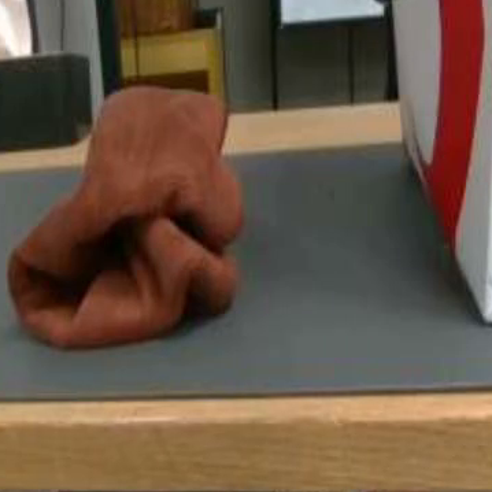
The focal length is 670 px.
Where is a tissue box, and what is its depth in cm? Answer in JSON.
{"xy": [4, 104], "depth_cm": 76.2}
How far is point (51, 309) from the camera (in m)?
0.29
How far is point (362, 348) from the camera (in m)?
0.26
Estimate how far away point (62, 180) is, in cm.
59.8
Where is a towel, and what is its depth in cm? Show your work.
Pixel: (128, 258)
Edge pixels: (45, 217), (241, 217)
Span in the image = 241 − 45 = 196 px
Real span ≈ 8.8 cm
Depth = focal length × real span ÷ span in the image = 670 × 8.8 ÷ 196 = 30.1 cm
